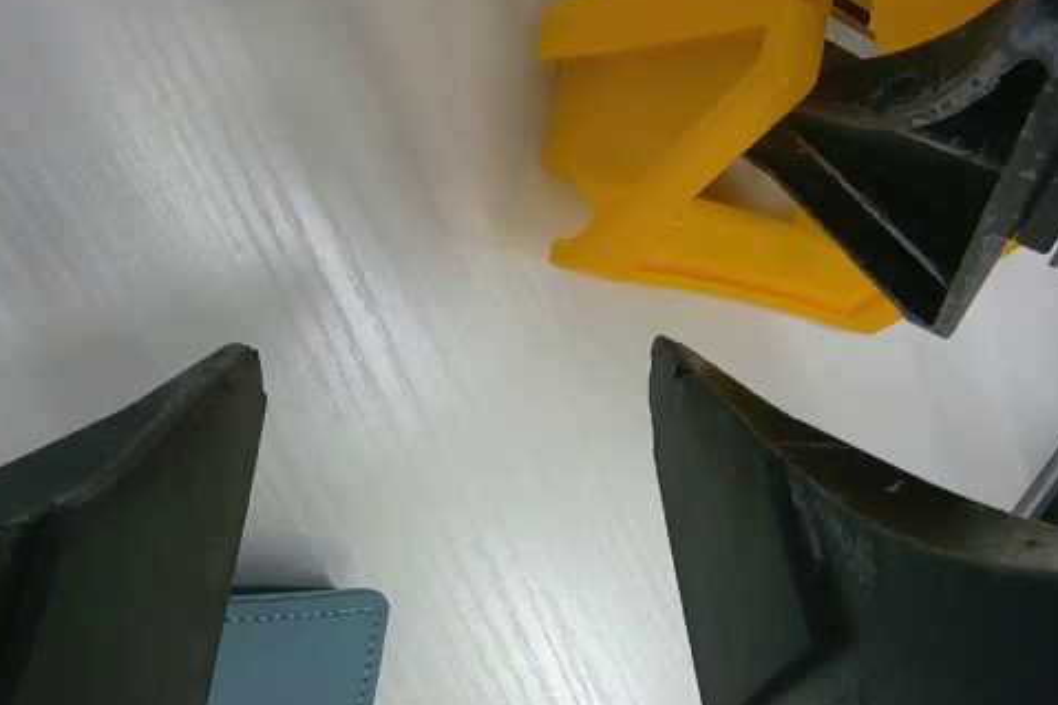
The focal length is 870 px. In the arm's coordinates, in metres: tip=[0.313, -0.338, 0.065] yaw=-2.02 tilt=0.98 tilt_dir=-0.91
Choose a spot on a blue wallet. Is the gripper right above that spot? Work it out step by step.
Blue wallet: pixel (299, 653)
Spot straight below the gripper: (334, 337)
Gap right in the image ≈ -0.015 m
Gap up in the image ≈ -0.062 m
Image right, in the arm's axes = (cos(yaw), sin(yaw)) = (cos(-2.02), sin(-2.02)) = (-0.434, -0.901)
Image up, in the arm's axes = (-sin(yaw), cos(yaw)) = (0.901, -0.434)
Move = gap right × image right + gap up × image up = -0.015 × (-0.434, -0.901) + (-0.062) × (0.901, -0.434) = (-0.049, 0.040) m
Target = tip + move = (0.313, -0.338) + (-0.049, 0.040) = (0.264, -0.298) m
Length of the move = √((-0.049)² + 0.040²) = 0.063 m
Lined up (within 0.02 m)? 0.063 ≥ 0.02, so no
